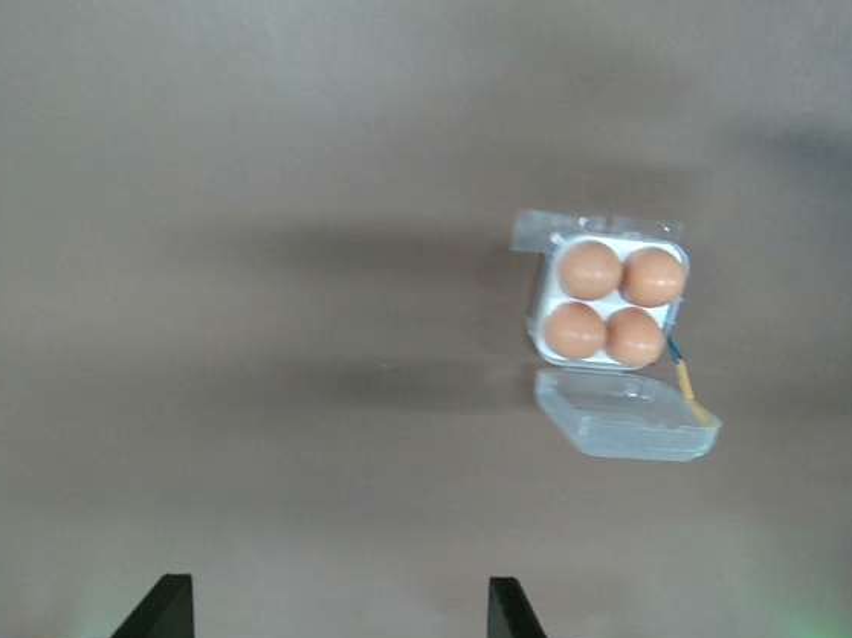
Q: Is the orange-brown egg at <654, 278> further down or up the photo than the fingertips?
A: up
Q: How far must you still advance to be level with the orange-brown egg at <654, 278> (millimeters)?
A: 253 mm
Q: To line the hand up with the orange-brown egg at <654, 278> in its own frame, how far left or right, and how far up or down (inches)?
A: 7.9 in to the right, then 4.2 in up
